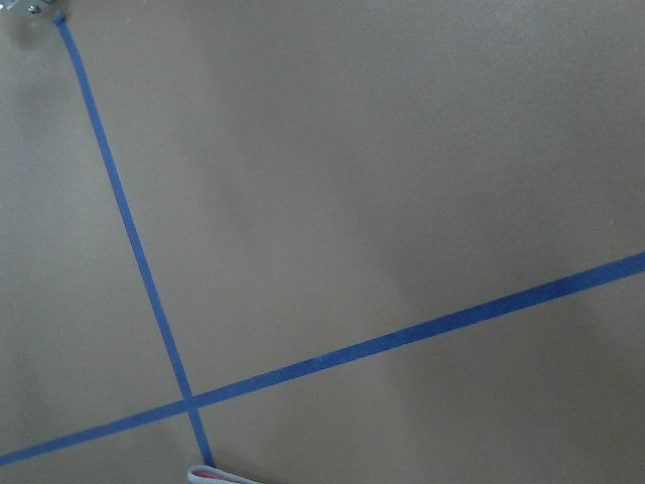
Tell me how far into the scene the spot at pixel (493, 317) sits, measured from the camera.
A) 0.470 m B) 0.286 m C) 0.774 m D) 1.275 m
B
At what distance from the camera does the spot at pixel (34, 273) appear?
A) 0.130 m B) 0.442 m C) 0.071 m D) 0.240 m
B
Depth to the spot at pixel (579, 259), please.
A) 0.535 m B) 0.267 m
B
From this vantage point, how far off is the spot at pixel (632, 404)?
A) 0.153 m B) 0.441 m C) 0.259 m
C
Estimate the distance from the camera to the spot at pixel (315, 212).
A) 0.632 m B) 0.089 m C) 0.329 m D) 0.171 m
C
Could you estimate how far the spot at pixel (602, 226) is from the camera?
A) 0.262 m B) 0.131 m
A
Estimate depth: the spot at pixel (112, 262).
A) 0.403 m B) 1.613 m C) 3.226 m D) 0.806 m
A
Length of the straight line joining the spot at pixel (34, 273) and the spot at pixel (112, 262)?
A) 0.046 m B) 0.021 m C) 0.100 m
C
